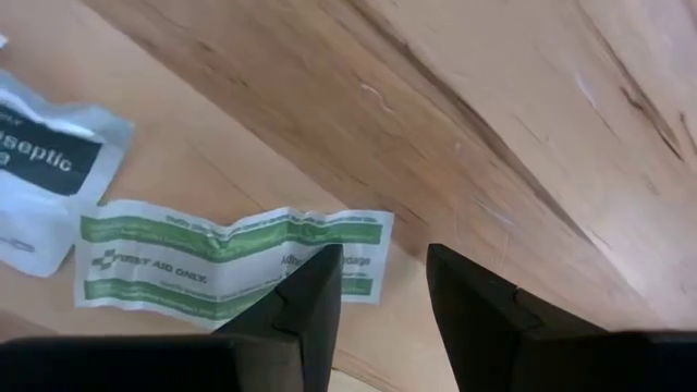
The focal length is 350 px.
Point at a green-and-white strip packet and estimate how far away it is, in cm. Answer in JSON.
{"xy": [178, 266], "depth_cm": 9.6}
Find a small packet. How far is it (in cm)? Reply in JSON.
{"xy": [66, 141], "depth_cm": 7.9}
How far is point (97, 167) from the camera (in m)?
0.082
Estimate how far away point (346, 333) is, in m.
0.117
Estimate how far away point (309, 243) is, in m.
0.099
